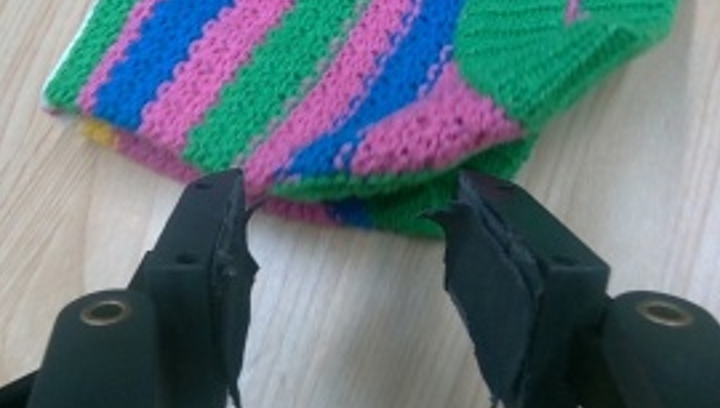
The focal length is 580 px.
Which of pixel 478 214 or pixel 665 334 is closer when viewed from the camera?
pixel 665 334

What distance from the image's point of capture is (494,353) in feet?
0.288

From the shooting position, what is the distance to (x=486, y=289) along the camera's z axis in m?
0.090

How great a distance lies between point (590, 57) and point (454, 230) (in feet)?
0.128

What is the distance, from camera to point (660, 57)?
143 mm

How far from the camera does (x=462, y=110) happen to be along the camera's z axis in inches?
4.27

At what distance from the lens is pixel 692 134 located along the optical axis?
13.5cm

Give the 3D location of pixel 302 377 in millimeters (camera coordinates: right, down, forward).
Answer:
(-13, 39, 128)

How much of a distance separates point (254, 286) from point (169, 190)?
3.9cm

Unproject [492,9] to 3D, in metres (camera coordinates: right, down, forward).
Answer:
(0.028, -0.042, 0.129)

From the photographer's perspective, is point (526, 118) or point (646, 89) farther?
point (646, 89)

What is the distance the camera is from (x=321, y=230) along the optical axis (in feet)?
0.459

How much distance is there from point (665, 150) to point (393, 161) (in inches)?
2.68

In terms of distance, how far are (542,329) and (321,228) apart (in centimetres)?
7.2

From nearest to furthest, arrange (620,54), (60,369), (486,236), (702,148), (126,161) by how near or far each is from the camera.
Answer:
(60,369) < (486,236) < (620,54) < (702,148) < (126,161)

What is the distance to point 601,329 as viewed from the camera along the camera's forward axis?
0.076 meters

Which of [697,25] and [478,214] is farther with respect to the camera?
[697,25]

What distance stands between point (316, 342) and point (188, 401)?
5.3cm

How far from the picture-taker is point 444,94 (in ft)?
0.373

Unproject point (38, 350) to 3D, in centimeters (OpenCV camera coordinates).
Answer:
(-8.3, 3.8, 14.1)

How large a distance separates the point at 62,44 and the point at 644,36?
167mm

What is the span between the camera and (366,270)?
134 mm

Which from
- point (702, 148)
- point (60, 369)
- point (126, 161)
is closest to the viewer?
point (60, 369)
